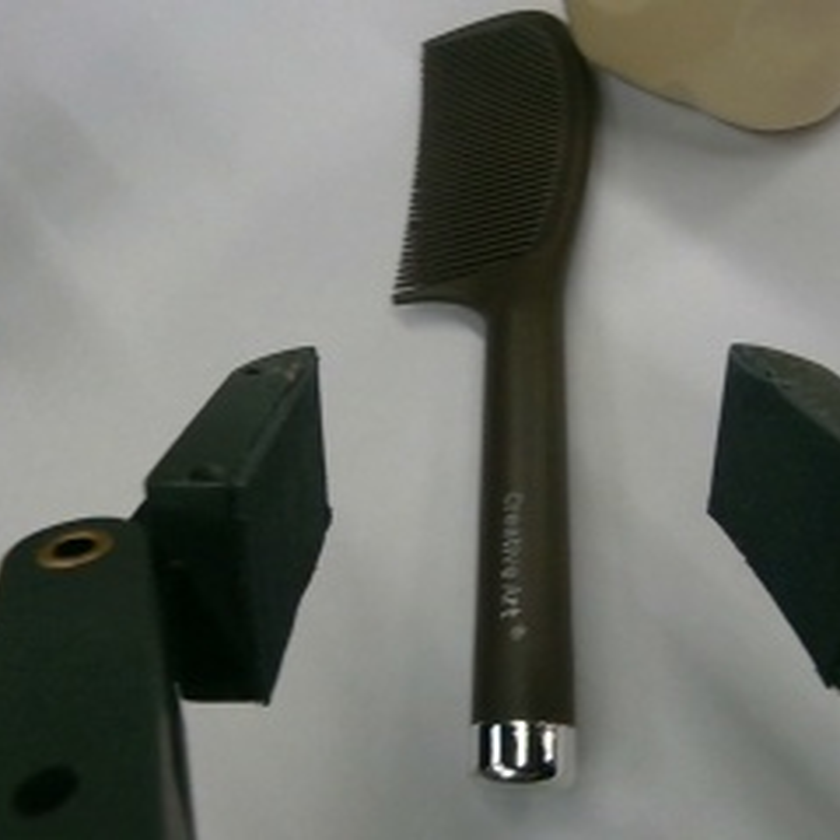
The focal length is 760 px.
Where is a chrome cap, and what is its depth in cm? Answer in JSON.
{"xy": [526, 747], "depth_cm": 12.7}
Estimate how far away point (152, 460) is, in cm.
20.5
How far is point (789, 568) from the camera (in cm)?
9.0
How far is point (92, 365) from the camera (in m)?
0.229
